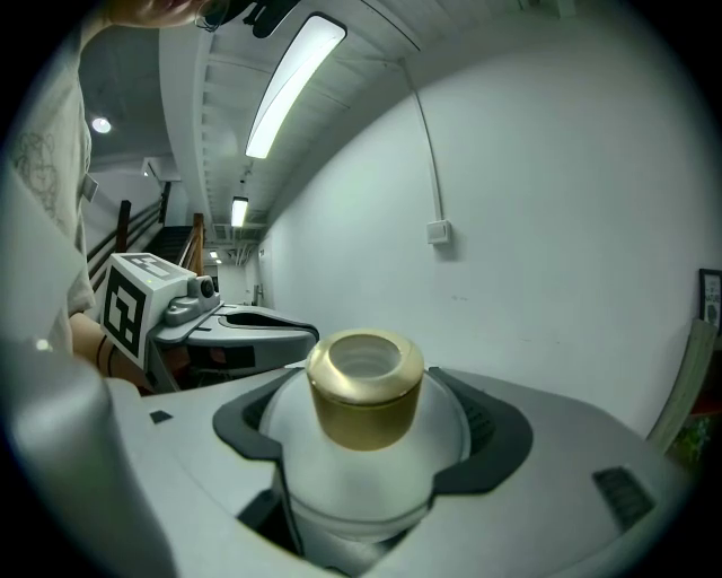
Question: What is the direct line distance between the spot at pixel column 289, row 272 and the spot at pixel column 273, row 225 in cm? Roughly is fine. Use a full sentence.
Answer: Between the spot at pixel column 289, row 272 and the spot at pixel column 273, row 225, the distance is 117cm.

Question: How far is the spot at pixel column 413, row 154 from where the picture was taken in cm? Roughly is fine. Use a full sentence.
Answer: In this image, the depth of the spot at pixel column 413, row 154 is roughly 69cm.

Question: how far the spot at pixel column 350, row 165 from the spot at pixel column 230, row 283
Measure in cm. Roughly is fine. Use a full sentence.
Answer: The segment joining the spot at pixel column 350, row 165 and the spot at pixel column 230, row 283 has a length of 510cm.

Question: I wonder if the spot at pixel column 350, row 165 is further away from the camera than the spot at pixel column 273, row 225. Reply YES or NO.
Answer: NO

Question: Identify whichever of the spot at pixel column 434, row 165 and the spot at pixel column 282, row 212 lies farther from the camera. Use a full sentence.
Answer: Between the spot at pixel column 282, row 212 and the spot at pixel column 434, row 165, the one that lies farther from the camera is the spot at pixel column 282, row 212.

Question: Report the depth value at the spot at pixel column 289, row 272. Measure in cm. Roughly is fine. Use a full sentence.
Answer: The scene depth at the spot at pixel column 289, row 272 is 210cm.

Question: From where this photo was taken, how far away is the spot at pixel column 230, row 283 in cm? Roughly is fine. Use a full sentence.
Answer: The distance from the camera to the spot at pixel column 230, row 283 is 432cm.

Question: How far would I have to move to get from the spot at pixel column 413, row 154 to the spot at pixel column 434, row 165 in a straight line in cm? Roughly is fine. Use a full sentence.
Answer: The real-world distance between the spot at pixel column 413, row 154 and the spot at pixel column 434, row 165 is approximately 15cm.

